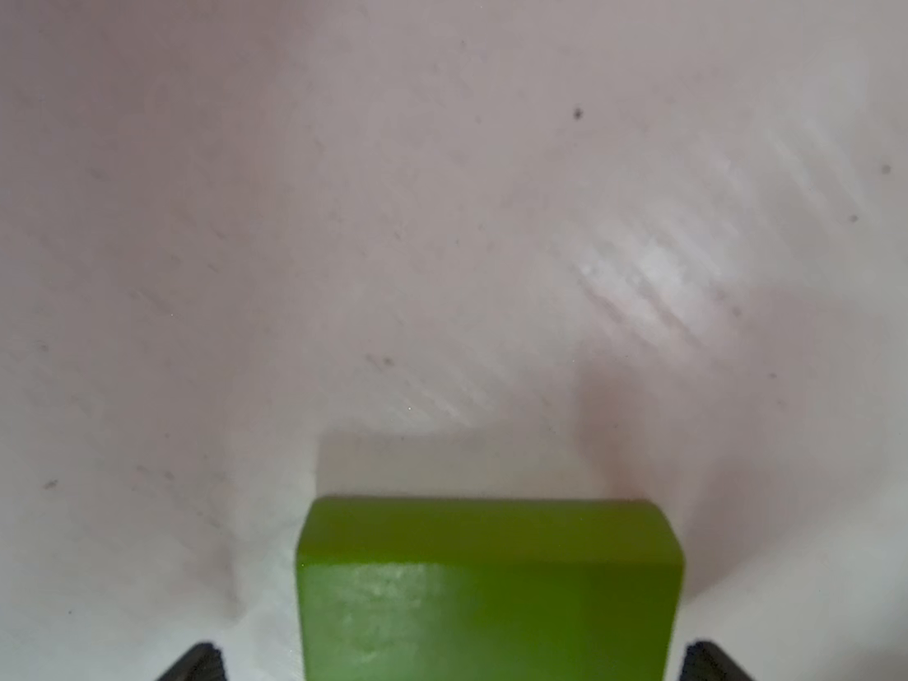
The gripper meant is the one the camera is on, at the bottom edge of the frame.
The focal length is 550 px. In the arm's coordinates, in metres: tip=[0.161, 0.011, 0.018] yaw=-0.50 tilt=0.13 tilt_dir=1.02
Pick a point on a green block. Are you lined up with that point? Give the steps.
Green block: pixel (462, 600)
Spot straight below the gripper: (466, 673)
Offset right in the picture ≈ -0.001 m
Offset up in the picture ≈ 0.017 m
Picture right, in the arm's axes = (cos(yaw), sin(yaw)) = (cos(-0.50), sin(-0.50)) = (0.878, -0.479)
Picture up, in the arm's axes = (-sin(yaw), cos(yaw)) = (0.479, 0.878)
Move = offset right × picture right + offset up × picture up = -0.001 × (0.878, -0.479) + 0.017 × (0.479, 0.878) = (0.007, 0.015) m
Goal = tip + move = (0.161, 0.011) + (0.007, 0.015) = (0.168, 0.026) m
Distance to move = √(0.007² + 0.015²) = 0.017 m
Lined up (within 0.02 m)? 0.017 < 0.02, so yes
